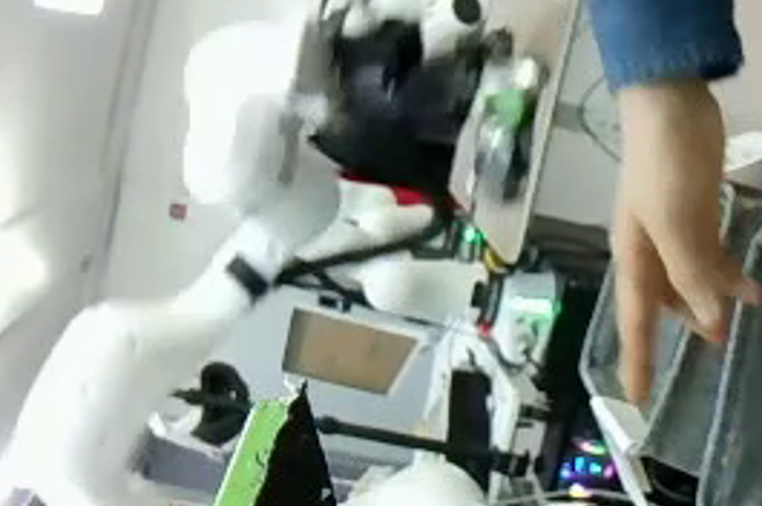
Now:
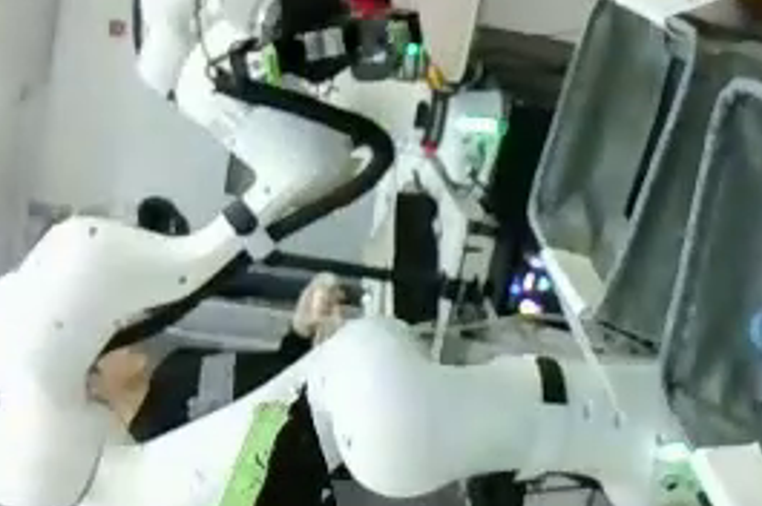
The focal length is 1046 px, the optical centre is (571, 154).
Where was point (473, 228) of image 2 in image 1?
[525, 409]
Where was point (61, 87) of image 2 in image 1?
[121, 264]
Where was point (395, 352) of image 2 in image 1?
[445, 488]
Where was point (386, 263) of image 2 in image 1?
[440, 436]
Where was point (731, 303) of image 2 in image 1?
out of view
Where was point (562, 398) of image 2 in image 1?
out of view
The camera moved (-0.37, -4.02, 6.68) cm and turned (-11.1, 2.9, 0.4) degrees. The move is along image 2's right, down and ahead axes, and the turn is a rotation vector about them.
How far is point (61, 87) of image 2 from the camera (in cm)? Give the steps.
Match in image 1: (121, 264)
Lens distortion: too large to triangulate
Depth ≈ 424.6 cm
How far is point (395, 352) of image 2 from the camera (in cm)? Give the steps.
Match in image 1: (445, 488)
Lens distortion: too large to triangulate
Depth ≈ 86.3 cm
